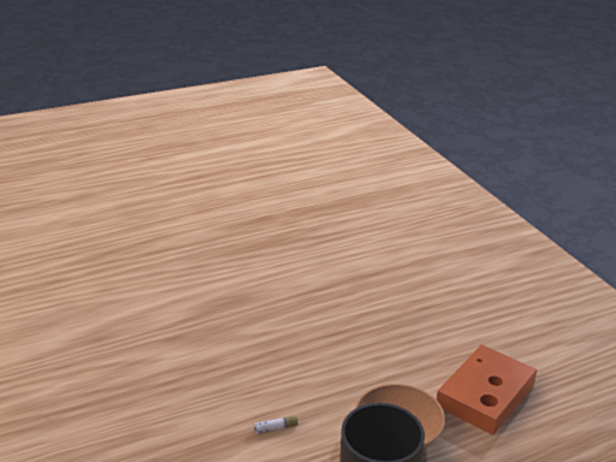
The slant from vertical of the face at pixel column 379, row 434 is 0°.
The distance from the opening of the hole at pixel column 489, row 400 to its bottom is 14 mm.
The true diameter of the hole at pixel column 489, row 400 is 19 mm.
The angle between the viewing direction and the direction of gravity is 58°.
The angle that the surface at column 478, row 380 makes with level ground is 0°.
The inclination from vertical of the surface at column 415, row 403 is 41°.
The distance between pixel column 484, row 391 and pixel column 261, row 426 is 236 mm.
